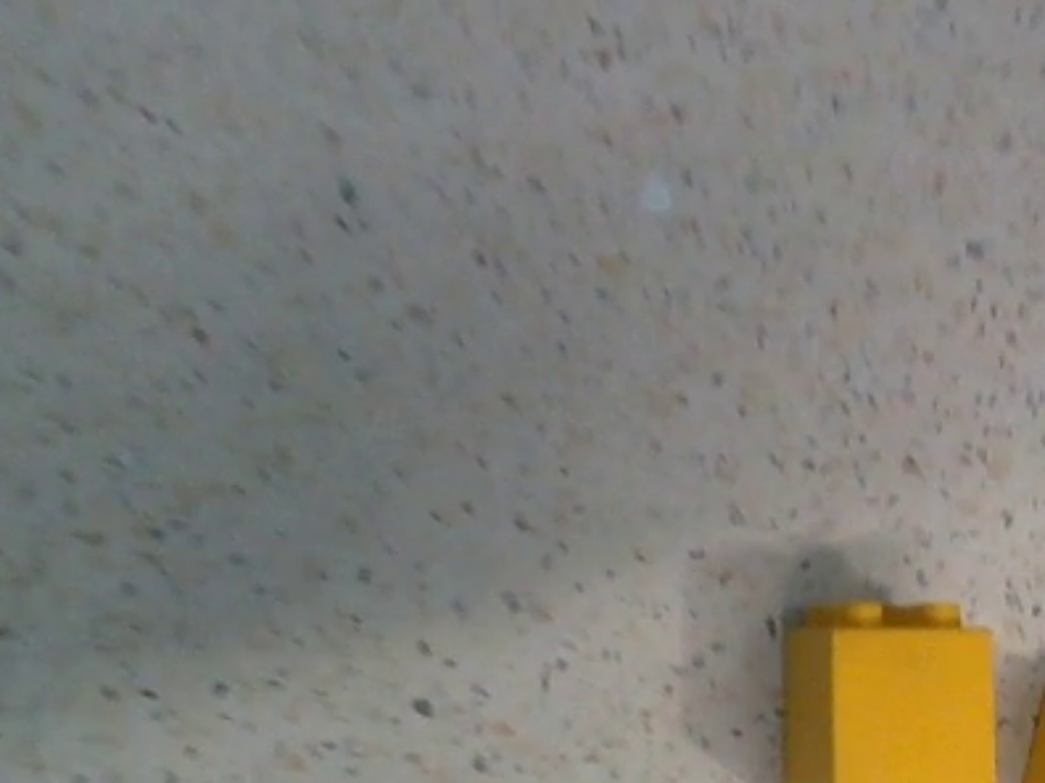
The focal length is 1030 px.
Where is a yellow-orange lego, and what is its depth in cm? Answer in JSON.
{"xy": [885, 684], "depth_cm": 18.6}
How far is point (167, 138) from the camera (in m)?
0.20
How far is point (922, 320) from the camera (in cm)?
22.7
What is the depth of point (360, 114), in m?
0.21
